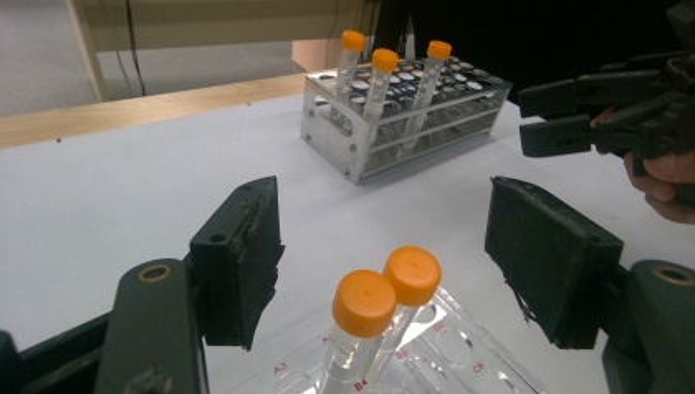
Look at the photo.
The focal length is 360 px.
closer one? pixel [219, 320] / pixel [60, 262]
Pixel [219, 320] is in front.
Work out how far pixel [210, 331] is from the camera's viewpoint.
Depth: 7.6 cm.
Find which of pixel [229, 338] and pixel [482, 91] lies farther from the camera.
Looks like pixel [482, 91].
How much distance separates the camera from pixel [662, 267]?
6.5 cm from the camera.
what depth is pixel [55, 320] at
The depth is 21.7 cm.
